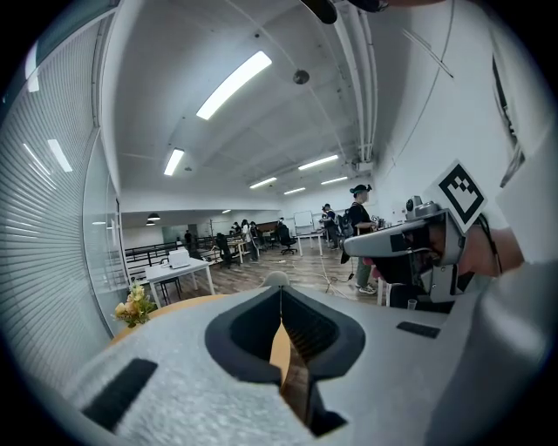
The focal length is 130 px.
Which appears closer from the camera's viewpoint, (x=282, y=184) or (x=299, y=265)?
(x=299, y=265)

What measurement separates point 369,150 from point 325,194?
3052 mm

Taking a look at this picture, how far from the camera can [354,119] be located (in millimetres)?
2602

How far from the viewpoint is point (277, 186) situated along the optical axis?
6.126 metres

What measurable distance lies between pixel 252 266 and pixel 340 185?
16.862ft

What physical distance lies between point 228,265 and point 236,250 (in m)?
0.627

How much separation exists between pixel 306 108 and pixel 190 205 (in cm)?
459.2

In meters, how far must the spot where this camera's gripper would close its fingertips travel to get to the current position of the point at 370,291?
2.242

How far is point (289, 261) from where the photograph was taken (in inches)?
161.20

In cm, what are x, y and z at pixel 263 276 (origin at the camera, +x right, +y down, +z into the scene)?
(-35.3, 135.9, 312.6)

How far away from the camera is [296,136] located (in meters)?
3.449

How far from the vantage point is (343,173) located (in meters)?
5.649

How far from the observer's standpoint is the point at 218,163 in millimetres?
4227

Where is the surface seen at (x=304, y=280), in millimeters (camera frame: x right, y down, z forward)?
(566, 1242, 2607)

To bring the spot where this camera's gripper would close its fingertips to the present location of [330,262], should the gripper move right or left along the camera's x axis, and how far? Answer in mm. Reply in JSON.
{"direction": "right", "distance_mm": 1406}

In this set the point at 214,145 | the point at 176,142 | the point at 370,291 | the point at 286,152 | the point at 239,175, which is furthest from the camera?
the point at 239,175

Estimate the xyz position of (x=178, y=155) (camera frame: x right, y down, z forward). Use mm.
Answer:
(-1975, -1330, 2072)

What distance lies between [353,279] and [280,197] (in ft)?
15.313

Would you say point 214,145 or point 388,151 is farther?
point 214,145

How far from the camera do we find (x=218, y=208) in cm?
510.6

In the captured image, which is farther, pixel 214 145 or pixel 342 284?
pixel 214 145

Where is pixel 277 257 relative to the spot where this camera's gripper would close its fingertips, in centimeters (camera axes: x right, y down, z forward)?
(-1.6, 126.4, 469.7)

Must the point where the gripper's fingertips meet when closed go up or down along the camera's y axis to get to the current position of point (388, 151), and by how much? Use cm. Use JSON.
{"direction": "up", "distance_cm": 179.3}

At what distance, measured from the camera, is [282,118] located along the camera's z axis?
2.674 metres

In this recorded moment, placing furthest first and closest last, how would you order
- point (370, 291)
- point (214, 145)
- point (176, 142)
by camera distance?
point (214, 145) → point (176, 142) → point (370, 291)

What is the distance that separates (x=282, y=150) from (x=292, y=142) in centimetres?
50.1

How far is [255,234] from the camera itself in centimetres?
506.8
